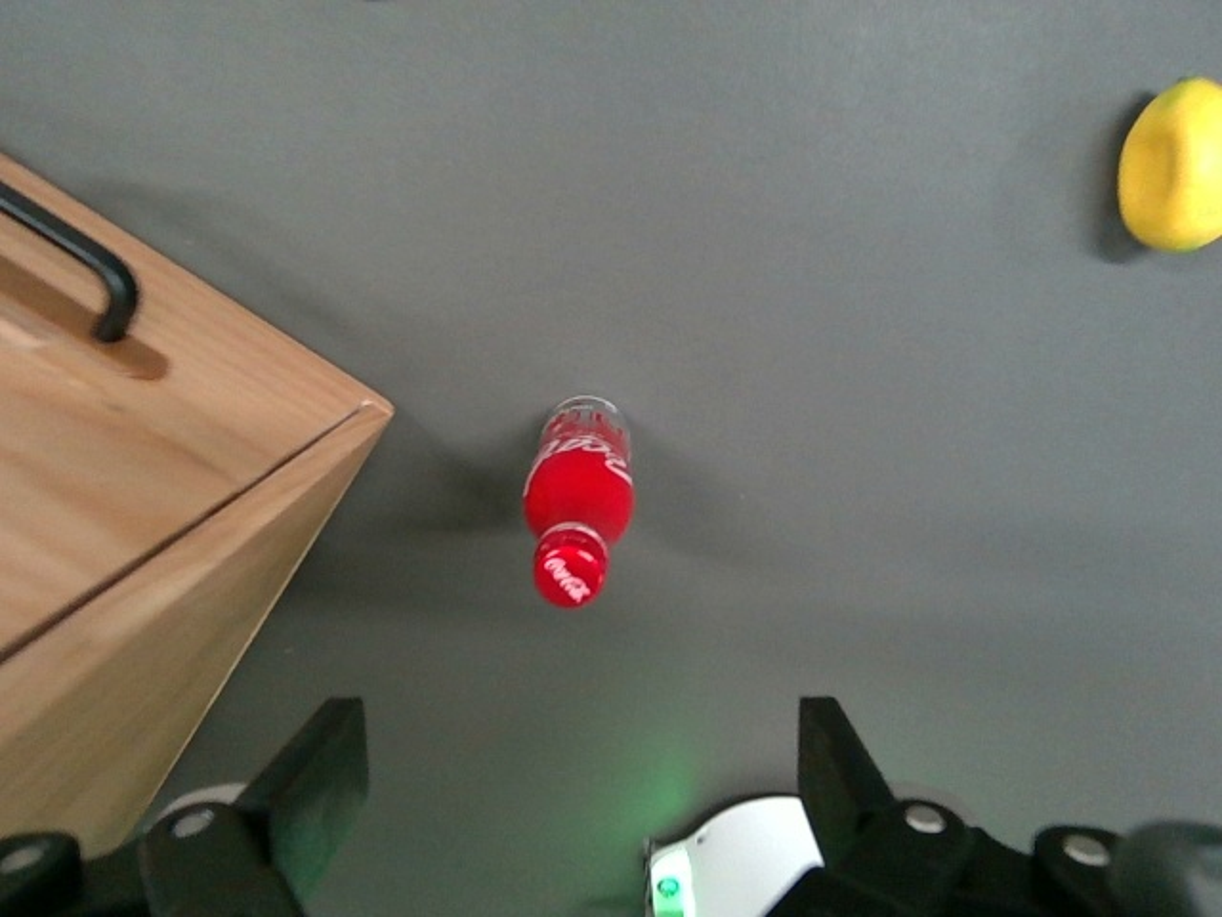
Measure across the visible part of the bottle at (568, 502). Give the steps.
Real size ≈ 5.0 cm
Opposite edges: (524, 502), (632, 502)
Apparent size = 632 - 524 = 108 px
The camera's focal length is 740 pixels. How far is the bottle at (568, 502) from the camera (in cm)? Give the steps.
Depth = focal length × real size / apparent size = 740 × 5.0 / 108 = 34.3 cm
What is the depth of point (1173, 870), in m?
0.081
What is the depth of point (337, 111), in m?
0.387
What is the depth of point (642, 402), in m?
0.446
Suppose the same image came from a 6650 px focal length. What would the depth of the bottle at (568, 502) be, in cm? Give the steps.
Depth = focal length × real size / apparent size = 6650 × 5.0 / 108 = 307.9 cm
